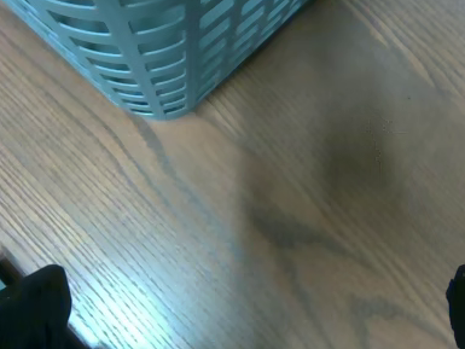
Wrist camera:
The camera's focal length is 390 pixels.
How far must you still advance to be level with the basket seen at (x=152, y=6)? A rough figure will do. 10 centimetres
Alignment to the basket, two components please: lateral and vertical. A rough figure will do. left by 4 centimetres, up by 6 centimetres
